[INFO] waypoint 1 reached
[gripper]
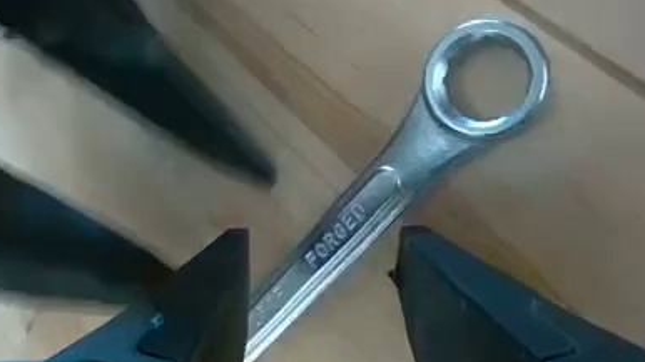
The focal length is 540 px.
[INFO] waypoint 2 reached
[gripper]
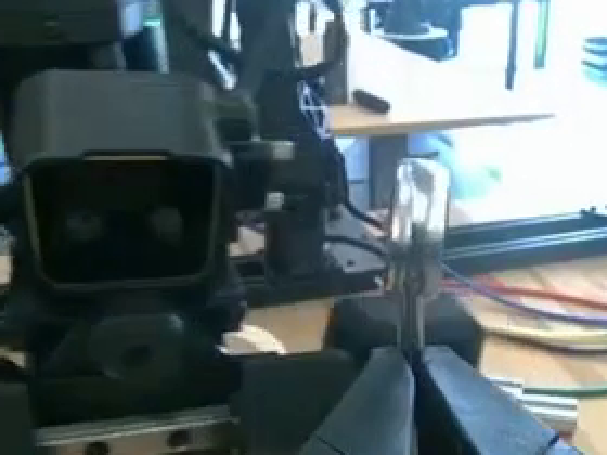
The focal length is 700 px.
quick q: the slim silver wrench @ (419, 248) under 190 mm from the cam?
Yep
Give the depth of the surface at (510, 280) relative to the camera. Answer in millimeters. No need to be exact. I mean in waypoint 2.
638 mm from the camera.
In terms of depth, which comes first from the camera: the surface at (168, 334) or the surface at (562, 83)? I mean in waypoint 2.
The surface at (168, 334) is nearer the lens.
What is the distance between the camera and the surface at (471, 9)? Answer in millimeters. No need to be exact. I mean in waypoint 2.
About 4005 mm.
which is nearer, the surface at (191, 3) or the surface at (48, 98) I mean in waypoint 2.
The nearer one is the surface at (48, 98).
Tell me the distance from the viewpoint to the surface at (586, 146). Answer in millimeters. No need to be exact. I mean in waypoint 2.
It's roughly 3745 mm from the lens.
